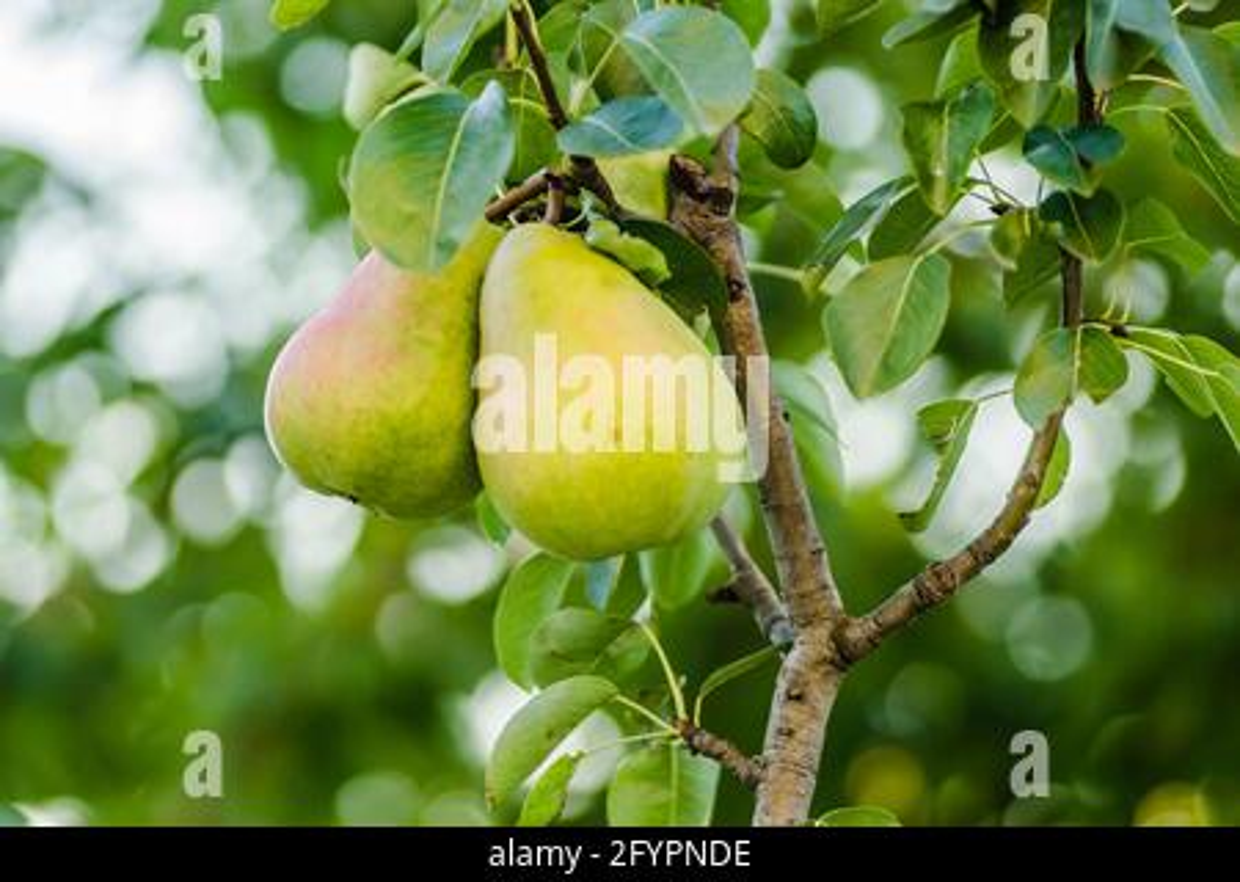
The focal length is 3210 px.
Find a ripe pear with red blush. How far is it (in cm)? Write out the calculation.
Pixel: (387, 387)
Edge pixels: (345, 497), (483, 224)
Span in pixels = √((483 - 345)² + (497 - 224)²) = 306 px
Real span ≈ 8.8 cm
Distance = focal length · real span / span in pixels = 3210 · 8.8 / 306 = 92.3 cm
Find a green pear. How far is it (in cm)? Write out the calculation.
Pixel: (593, 406)
Edge pixels: (516, 230), (659, 544)
Span in pixels = √((659 - 516)² + (544 - 230)²) = 345 px
Real span ≈ 9.6 cm
Distance = focal length · real span / span in pixels = 3210 · 9.6 / 345 = 89.3 cm
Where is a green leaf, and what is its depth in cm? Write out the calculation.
Pixel: (428, 175)
Edge pixels: (378, 249), (491, 84)
Span in pixels = √((491 - 378)² + (249 - 84)²) = 200 px
Real span ≈ 5.4 cm
Distance = focal length · real span / span in pixels = 3210 · 5.4 / 200 = 86.7 cm
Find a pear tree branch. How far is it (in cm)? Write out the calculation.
Pixel: (781, 505)
Edge pixels: (720, 136), (803, 819)
Span in pixels = √((803 - 720)² + (819 - 136)²) = 688 px
Real span ≈ 20.2 cm
Distance = focal length · real span / span in pixels = 3210 · 20.2 / 688 = 94.2 cm
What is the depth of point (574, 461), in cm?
88.3
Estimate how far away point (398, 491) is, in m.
0.92
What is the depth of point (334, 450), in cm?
91.5
